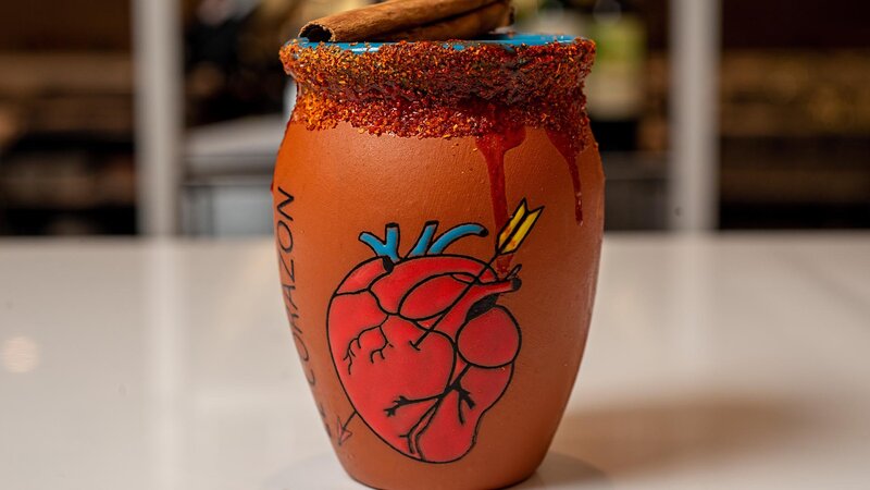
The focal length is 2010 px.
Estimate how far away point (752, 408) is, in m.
0.63
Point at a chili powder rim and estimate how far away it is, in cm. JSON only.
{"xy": [444, 84], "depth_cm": 51.2}
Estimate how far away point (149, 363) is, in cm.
70.1
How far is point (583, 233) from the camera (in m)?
0.53
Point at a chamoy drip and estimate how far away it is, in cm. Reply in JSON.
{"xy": [497, 175], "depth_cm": 51.4}
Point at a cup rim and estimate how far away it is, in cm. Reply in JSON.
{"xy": [452, 44], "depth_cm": 50.8}
